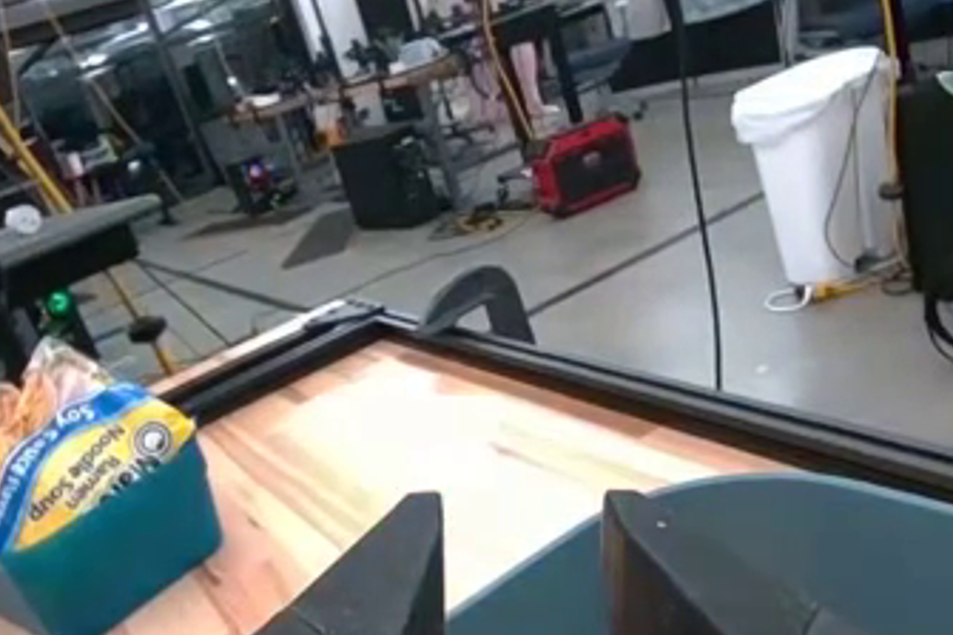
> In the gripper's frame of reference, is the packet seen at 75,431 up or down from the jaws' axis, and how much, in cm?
15.0 cm down
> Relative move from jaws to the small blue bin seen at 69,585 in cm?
20.8 cm left; 21.8 cm down; 31.1 cm forward
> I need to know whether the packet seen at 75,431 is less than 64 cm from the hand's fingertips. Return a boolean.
true
